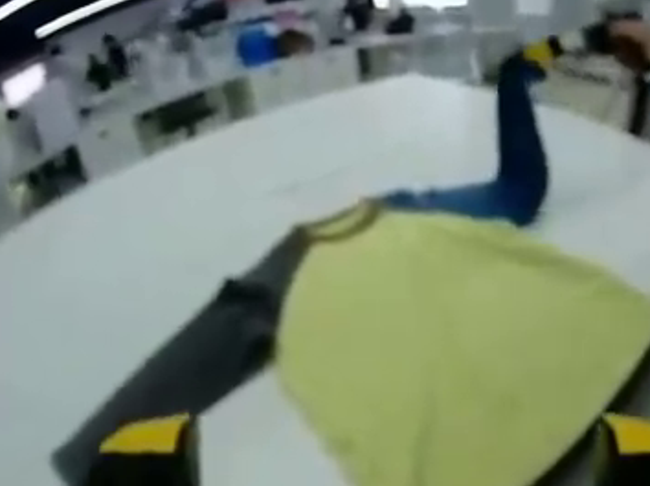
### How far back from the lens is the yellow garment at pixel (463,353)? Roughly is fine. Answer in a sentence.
As far as I can tell, the yellow garment at pixel (463,353) is 340 mm from the camera.

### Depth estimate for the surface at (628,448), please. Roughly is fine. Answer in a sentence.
The range from the camera to the surface at (628,448) is 67 mm.

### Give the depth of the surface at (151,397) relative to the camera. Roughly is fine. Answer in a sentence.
Measured from the camera, the surface at (151,397) is 365 mm away.

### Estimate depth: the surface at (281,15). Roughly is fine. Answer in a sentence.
As far as I can tell, the surface at (281,15) is 5171 mm from the camera.

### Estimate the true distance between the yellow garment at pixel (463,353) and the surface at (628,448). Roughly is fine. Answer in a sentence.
The actual distance between the yellow garment at pixel (463,353) and the surface at (628,448) is close to 282 mm.

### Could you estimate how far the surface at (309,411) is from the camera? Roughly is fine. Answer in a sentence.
The range from the camera to the surface at (309,411) is 324 mm.

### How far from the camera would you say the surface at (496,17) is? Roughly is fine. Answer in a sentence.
The depth of the surface at (496,17) is 3737 mm.

